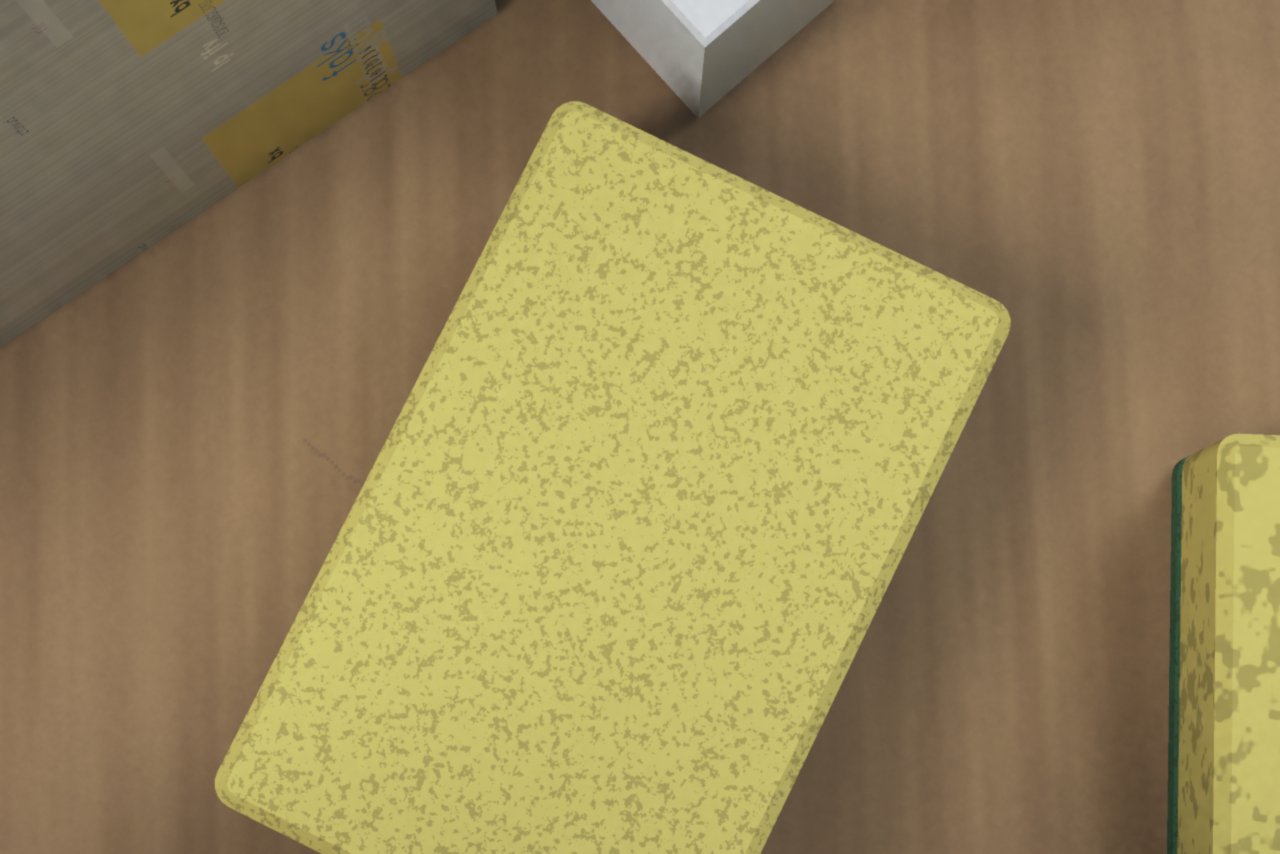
<question>Compute the depth of the sponge at column 618, row 523 in camera coordinates.
[A] 7.9 inches
[B] 30.5 inches
[C] 19.5 inches
[D] 12.4 inches</question>
<answer>[D]</answer>
<question>Compute the depth of the point at column 443, row 194 in camera coordinates.
[A] 26.5 inches
[B] 49.4 inches
[C] 14.3 inches</question>
<answer>[C]</answer>
<question>Compute the depth of the point at column 1258, row 87 in camera coordinates.
[A] 3.8 inches
[B] 7.3 inches
[C] 14.3 inches</question>
<answer>[C]</answer>
<question>Compute the depth of the point at column 1265, row 639 in camera coordinates.
[A] 20.7 inches
[B] 12.7 inches</question>
<answer>[B]</answer>
<question>Compute the depth of the point at column 839, row 300 in camera coordinates.
[A] 5.8 inches
[B] 12.6 inches
[C] 27.2 inches
[D] 2.7 inches</question>
<answer>[B]</answer>
<question>Compute the depth of the point at column 613, row 320 in camera coordinates.
[A] 12.6 inches
[B] 27.4 inches
[C] 59.6 inches
[D] 5.8 inches</question>
<answer>[A]</answer>
